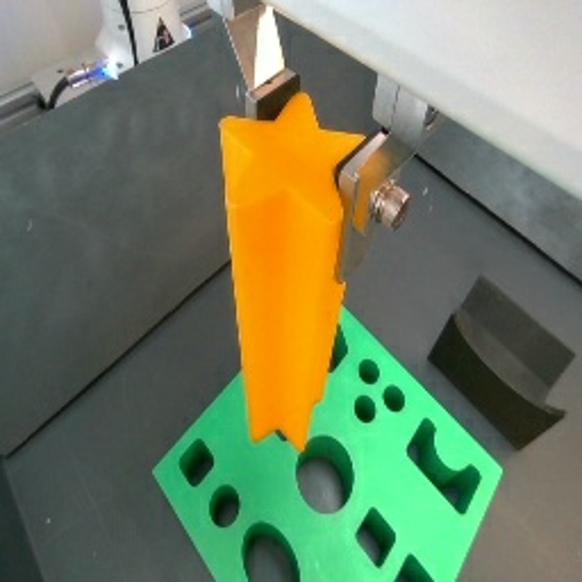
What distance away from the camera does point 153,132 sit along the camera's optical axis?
1.411ft

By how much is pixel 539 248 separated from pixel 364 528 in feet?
1.36

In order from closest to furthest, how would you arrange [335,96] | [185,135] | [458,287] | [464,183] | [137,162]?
1. [137,162]
2. [185,135]
3. [458,287]
4. [464,183]
5. [335,96]

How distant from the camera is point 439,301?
47.8 centimetres

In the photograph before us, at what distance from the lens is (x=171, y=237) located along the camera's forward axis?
1.498 feet

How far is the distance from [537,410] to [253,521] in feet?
0.93

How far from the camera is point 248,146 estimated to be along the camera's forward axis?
12.6cm

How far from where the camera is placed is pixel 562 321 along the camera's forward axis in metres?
0.47

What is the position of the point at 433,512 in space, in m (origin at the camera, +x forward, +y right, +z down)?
(0.311, 0.131, 0.145)

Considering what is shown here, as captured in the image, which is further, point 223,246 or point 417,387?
point 223,246

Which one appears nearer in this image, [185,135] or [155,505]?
[155,505]

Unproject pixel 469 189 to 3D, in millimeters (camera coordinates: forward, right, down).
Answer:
(575, 301, -127)

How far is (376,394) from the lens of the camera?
36.0 centimetres

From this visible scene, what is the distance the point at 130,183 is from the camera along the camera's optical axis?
0.42 m

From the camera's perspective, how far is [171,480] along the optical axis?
0.32 m

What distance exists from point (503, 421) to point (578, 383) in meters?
0.12

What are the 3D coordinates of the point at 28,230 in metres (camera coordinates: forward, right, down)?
(0.363, -0.264, -0.049)

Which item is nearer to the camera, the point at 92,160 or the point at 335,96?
the point at 92,160

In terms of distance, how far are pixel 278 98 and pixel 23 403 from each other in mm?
388

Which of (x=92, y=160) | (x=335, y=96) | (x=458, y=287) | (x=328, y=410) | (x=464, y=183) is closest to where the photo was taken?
(x=328, y=410)

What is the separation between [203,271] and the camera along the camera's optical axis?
1.592 ft

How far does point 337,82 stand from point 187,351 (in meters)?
0.45

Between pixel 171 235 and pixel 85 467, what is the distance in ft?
0.72
